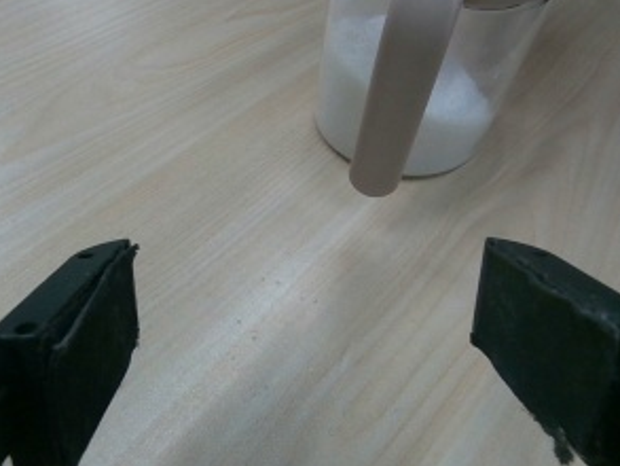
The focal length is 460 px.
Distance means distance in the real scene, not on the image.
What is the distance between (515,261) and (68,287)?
7.9 centimetres

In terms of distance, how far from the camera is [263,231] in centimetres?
17.9

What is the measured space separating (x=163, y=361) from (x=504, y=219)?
5.70 inches

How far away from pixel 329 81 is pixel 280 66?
6.9cm

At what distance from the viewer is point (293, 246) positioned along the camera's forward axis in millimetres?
176

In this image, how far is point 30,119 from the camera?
204 mm

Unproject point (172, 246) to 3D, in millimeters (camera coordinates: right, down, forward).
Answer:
(-52, 5, 170)

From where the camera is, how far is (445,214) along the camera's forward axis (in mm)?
195

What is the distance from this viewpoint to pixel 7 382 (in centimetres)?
6.1

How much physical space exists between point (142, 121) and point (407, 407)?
0.167 metres

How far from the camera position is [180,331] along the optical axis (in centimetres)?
14.9

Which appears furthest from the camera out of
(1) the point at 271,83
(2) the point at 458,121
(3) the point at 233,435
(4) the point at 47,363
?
(1) the point at 271,83

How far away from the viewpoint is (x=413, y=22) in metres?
0.123

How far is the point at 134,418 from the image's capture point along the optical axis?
0.130m

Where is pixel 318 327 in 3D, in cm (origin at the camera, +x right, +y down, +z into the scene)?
(0.3, 3.2, 15.6)

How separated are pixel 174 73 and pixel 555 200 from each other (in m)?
0.194

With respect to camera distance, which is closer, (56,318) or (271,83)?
(56,318)

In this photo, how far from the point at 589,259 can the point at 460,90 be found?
84 millimetres

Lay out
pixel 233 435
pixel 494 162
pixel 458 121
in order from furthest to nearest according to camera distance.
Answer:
1. pixel 494 162
2. pixel 458 121
3. pixel 233 435

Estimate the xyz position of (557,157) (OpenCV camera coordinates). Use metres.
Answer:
(0.115, -0.035, 0.225)

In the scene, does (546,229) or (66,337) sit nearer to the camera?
(66,337)

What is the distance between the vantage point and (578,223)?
0.199 m

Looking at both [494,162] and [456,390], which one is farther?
[494,162]
